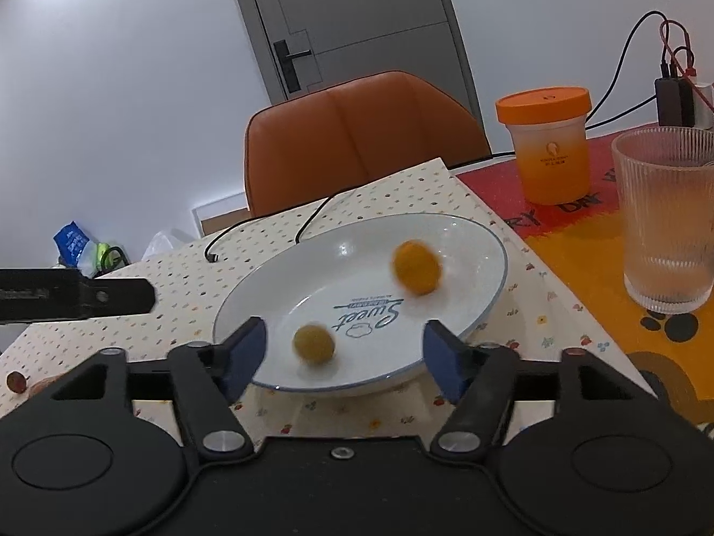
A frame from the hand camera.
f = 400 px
Prompt: Which way should a wrist camera swing, left or right, to re-center its view from the orange-lidded plastic jar near 544,121 to the small yellow-green round fruit near 311,341?
Response: Left

Prompt: If we want the small orange fruit near 416,264 and the orange-lidded plastic jar near 544,121 less likely to touch, which way should the orange-lidded plastic jar near 544,121 be nudged sideways in the picture, right or left?
Response: Right

Prompt: If the image is read out row by row starting from the top, is the orange-lidded plastic jar near 544,121 reached after the small yellow-green round fruit near 311,341?
Response: No

